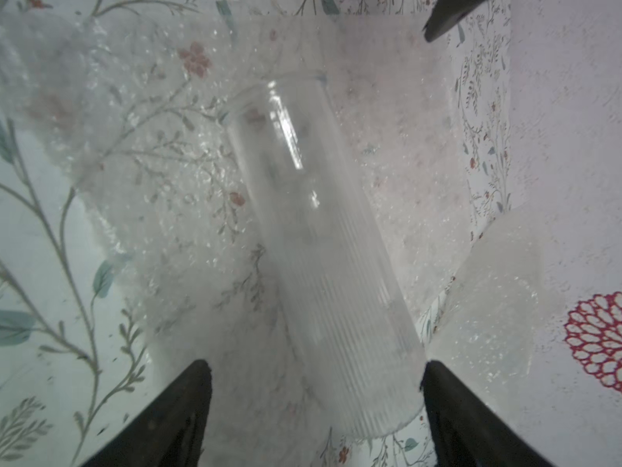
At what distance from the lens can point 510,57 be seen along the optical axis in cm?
50.2

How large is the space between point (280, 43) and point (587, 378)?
0.721 metres

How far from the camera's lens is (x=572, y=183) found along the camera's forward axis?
45.9 centimetres

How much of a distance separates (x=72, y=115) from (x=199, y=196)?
0.068 m

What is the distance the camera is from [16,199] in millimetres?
123

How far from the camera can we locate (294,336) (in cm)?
21.1

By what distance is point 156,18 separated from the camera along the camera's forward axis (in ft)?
0.493

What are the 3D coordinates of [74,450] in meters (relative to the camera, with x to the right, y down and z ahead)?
(-0.122, 0.104, 0.139)

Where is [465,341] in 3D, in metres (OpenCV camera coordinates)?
(0.182, 0.118, 0.303)

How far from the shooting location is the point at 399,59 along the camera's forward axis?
0.286 m

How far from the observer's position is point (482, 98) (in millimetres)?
415

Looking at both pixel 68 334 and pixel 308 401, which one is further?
pixel 308 401

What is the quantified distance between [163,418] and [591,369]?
71.2 cm

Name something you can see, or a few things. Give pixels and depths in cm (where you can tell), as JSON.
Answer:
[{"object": "wrap", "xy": [150, 162], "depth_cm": 15.2}, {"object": "vase", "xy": [322, 243]}]

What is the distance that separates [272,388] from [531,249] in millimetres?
394

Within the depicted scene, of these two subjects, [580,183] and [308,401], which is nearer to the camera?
[308,401]

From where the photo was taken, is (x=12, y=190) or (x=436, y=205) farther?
(x=436, y=205)

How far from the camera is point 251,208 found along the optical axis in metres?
0.189
